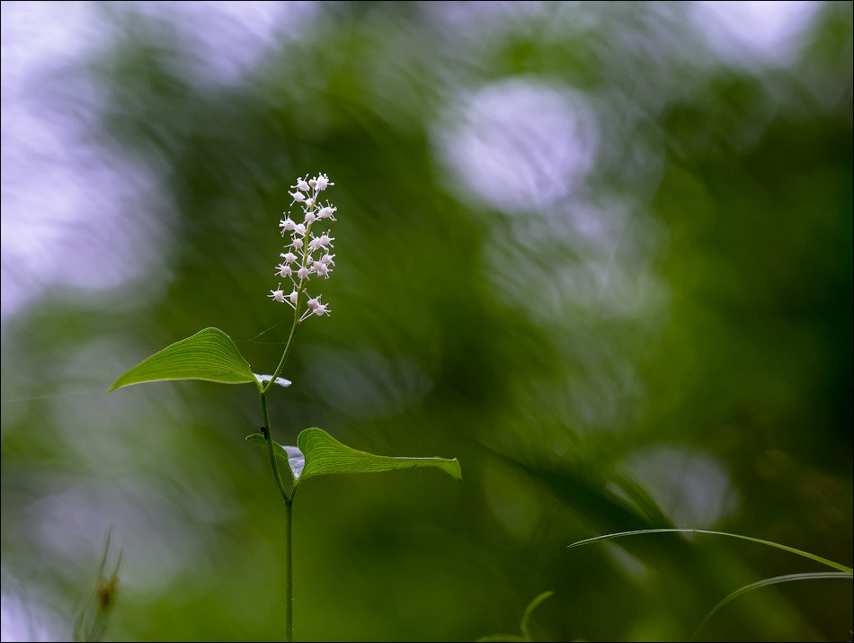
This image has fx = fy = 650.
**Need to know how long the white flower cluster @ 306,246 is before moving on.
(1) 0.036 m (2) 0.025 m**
1

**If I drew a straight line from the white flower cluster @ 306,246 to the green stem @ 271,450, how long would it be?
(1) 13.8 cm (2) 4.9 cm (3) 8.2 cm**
2

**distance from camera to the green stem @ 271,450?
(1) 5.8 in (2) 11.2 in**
1

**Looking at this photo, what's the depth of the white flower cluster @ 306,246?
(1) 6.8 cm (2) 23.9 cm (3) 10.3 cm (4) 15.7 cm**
4

